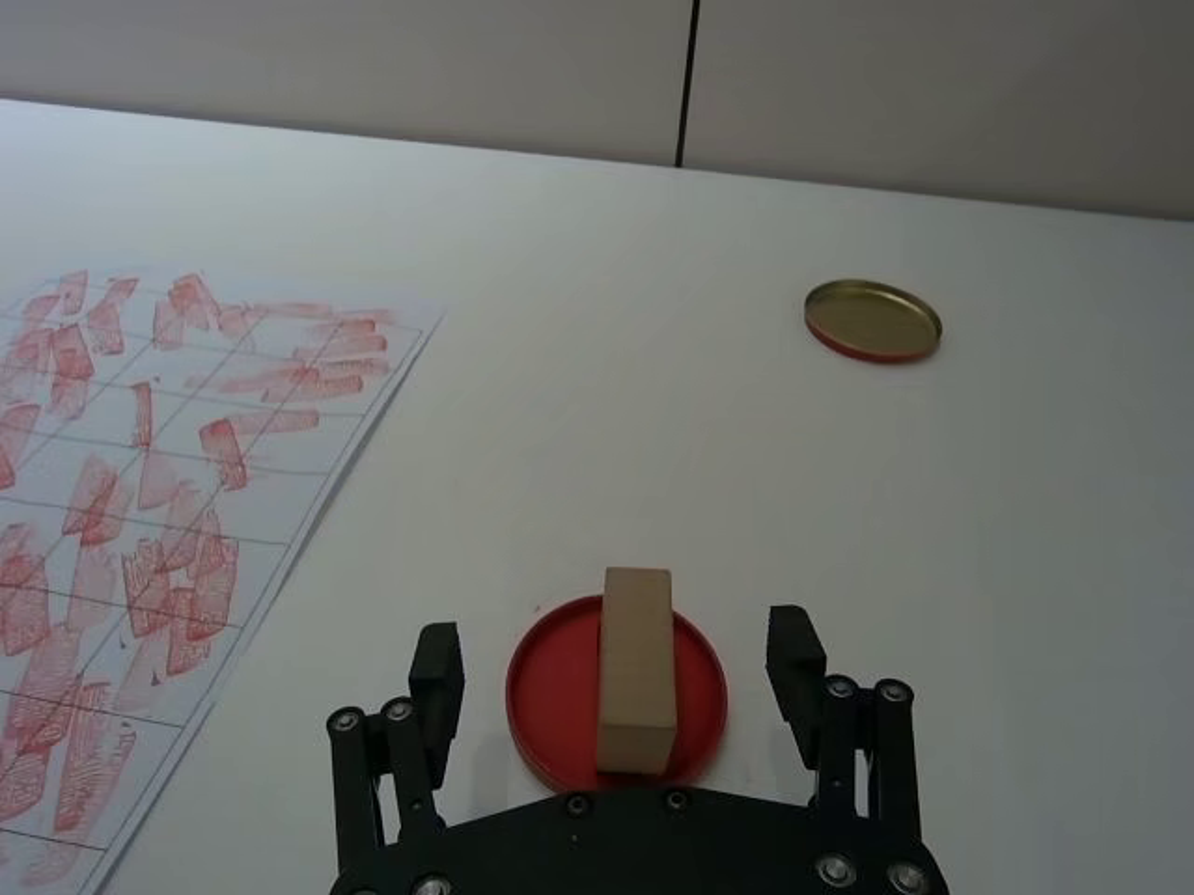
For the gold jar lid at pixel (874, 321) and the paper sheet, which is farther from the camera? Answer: The gold jar lid.
